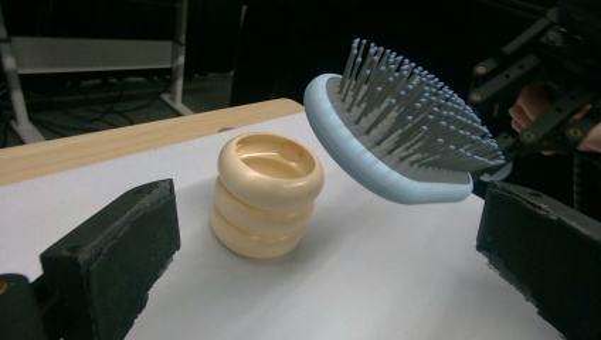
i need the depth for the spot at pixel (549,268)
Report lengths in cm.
6.8
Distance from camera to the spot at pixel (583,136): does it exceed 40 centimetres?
No.
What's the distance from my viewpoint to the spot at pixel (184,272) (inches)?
10.9
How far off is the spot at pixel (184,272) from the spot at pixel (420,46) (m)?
1.288
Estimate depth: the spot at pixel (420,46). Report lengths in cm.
125.1
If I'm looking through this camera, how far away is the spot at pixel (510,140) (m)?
0.193
